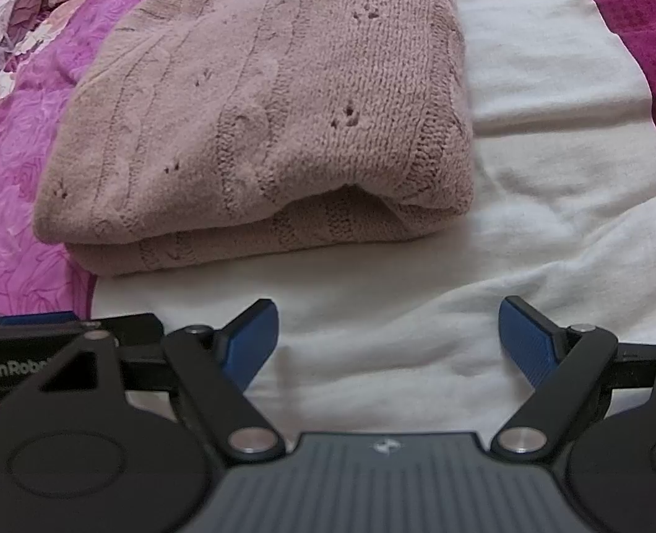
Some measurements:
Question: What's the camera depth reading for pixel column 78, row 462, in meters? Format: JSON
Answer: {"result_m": 0.053}

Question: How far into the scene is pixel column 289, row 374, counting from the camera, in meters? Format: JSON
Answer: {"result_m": 0.167}

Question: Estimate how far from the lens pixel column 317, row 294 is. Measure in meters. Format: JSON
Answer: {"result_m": 0.178}

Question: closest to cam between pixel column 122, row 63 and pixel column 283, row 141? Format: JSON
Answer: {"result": "pixel column 283, row 141"}

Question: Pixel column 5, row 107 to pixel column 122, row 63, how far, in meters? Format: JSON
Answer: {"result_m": 0.422}

